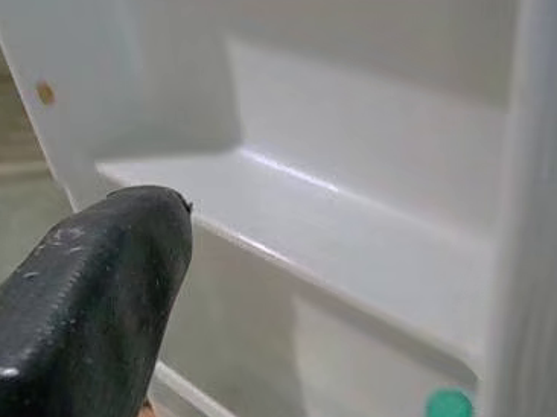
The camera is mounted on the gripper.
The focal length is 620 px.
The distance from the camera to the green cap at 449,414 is 0.37 m.
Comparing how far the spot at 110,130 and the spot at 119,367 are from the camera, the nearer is the spot at 119,367.
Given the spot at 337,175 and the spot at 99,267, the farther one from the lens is the spot at 337,175.
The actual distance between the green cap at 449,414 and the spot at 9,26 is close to 0.36 m.
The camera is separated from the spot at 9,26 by 0.40 m.
